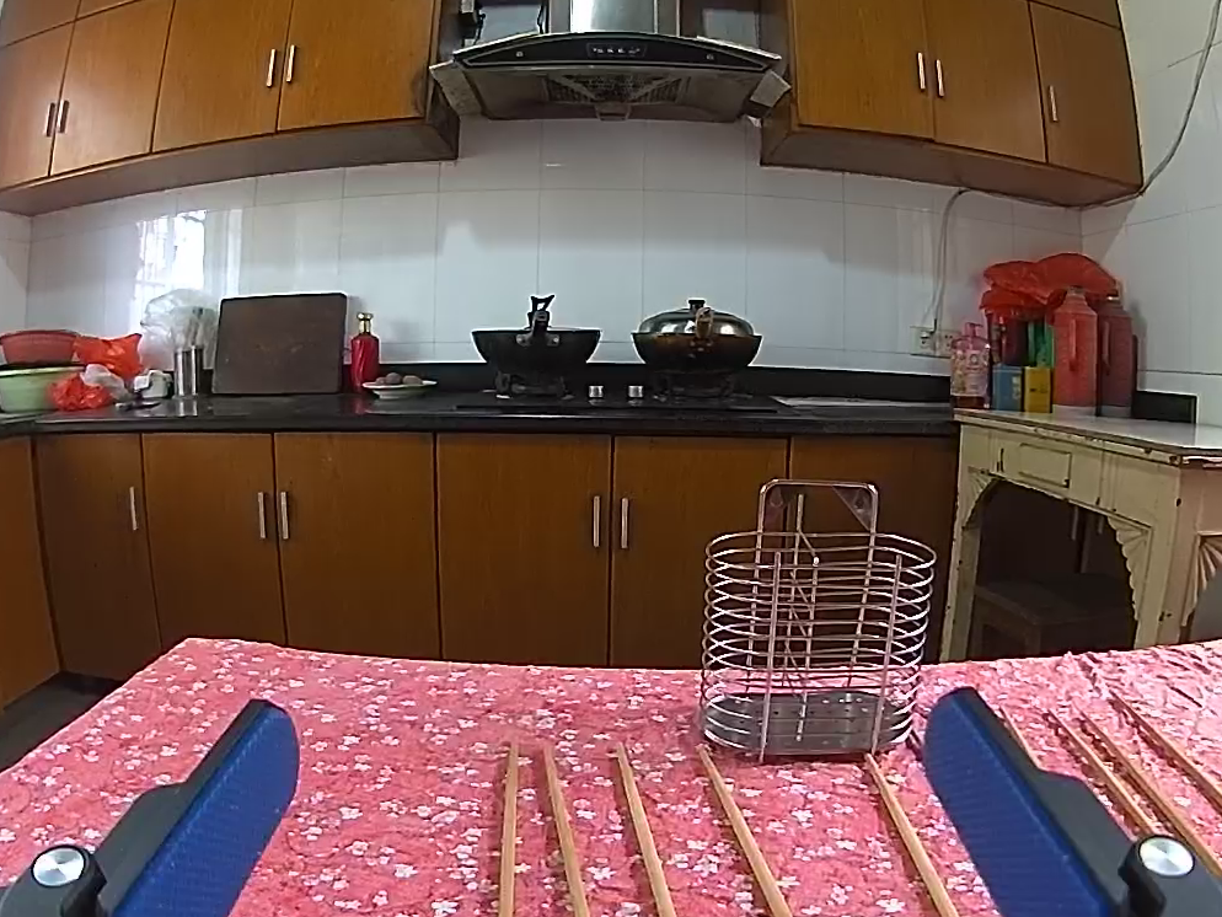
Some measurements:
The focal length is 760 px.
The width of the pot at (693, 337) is 18.2 cm.
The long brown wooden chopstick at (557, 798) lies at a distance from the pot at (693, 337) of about 146.1 cm.
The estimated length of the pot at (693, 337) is 30.2 cm.
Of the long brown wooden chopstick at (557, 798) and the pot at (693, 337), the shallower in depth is the long brown wooden chopstick.
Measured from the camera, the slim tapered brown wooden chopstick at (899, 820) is 37.3 cm away.
